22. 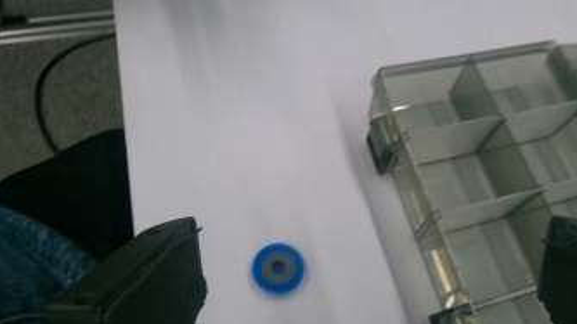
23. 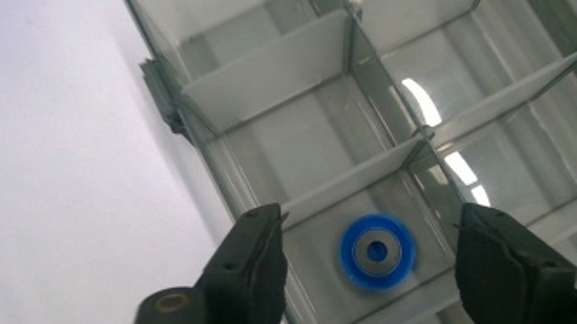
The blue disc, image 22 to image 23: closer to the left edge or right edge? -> right edge
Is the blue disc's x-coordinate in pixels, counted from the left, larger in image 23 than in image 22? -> yes
